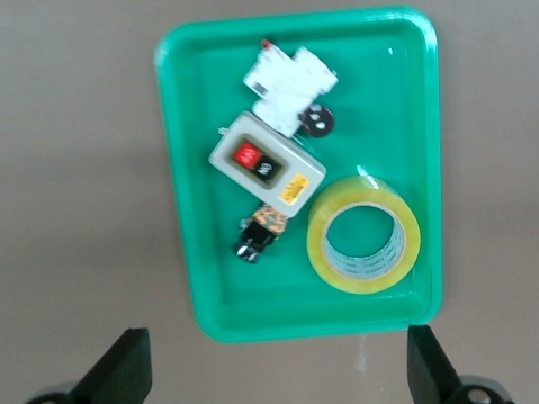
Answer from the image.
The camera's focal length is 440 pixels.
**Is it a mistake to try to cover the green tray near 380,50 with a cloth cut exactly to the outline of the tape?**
yes

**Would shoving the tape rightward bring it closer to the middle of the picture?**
no

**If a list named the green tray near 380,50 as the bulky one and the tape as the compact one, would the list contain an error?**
no

